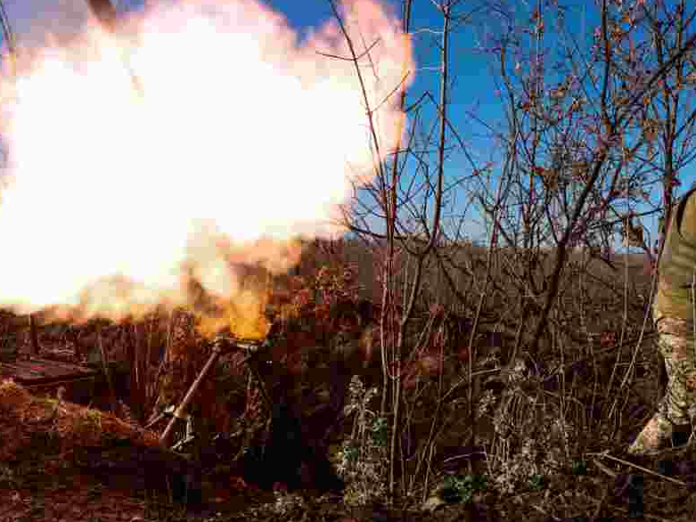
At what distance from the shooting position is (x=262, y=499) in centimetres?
433

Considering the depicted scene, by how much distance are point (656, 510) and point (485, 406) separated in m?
0.78

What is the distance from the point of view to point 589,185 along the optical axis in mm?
2373

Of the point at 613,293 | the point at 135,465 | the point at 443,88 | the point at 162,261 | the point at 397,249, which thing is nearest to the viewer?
the point at 443,88

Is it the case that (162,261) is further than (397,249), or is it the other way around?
(162,261)

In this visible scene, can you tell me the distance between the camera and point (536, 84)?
122 inches

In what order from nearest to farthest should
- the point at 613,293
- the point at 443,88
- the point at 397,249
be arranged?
the point at 443,88 < the point at 397,249 < the point at 613,293

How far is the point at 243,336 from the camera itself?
19.9 feet

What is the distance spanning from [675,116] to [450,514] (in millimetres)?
2905

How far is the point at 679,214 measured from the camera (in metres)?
3.12

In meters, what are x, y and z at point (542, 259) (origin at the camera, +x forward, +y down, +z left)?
(3.49, -0.01, -1.25)

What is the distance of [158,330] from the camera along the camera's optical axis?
625 centimetres

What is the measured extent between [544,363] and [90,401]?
4.20 m

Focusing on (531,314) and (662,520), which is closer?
(662,520)

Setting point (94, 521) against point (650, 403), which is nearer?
point (94, 521)

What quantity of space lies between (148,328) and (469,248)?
377cm

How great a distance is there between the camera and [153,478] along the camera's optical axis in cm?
352

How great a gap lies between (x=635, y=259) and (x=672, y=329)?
49.1 inches

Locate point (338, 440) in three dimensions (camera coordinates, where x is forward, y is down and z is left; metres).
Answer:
(5.92, 1.89, 0.09)

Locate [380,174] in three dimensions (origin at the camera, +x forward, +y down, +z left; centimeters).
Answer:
(238, -37, -14)

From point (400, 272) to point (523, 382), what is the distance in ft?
2.53

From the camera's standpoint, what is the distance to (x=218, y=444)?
5.99m

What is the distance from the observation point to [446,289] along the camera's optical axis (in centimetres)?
437
